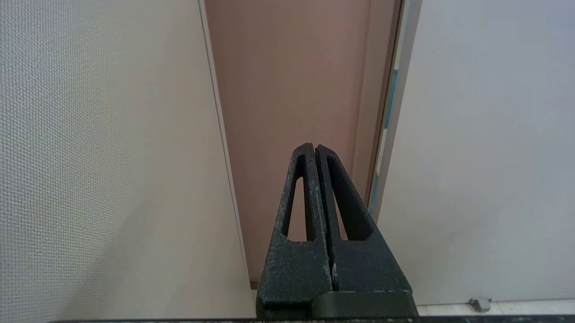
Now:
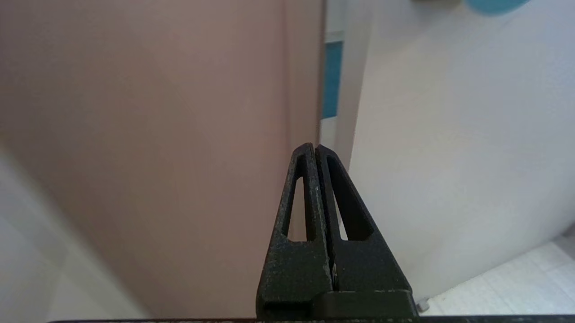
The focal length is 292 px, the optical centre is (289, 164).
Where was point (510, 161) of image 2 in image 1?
out of view
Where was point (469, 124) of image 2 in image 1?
[554, 40]
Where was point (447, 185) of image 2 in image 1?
[523, 120]
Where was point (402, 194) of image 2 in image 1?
[471, 111]
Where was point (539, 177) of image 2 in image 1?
out of view
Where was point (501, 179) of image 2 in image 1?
out of view
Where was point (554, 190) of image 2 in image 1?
out of view
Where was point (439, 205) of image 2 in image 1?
[512, 147]
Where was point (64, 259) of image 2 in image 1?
[204, 64]
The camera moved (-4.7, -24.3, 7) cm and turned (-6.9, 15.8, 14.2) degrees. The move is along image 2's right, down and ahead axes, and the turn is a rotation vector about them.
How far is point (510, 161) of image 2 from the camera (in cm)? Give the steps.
Same point in image 1: out of view, so can't triangulate
Estimated depth ≈ 50.0 cm
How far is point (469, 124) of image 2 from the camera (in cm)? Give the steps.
Same point in image 1: (554, 40)
Lens distortion: small
With the camera's turn undone = (554, 40) rotated by (6.9, -15.8, -14.2) degrees = (410, -25)
Disparity in y = -25 - 124 = -149 px
Pixels from centre = -25 - 164 = -189 px
Depth = (focal length × move down - pixels from centre × move ahead) / disparity = (292 × (-24.3) - (-189) × 7) / (-149) = (-7095.6 - (-1323)) / (-149) = -5772.6 / (-149) = 38.7 cm
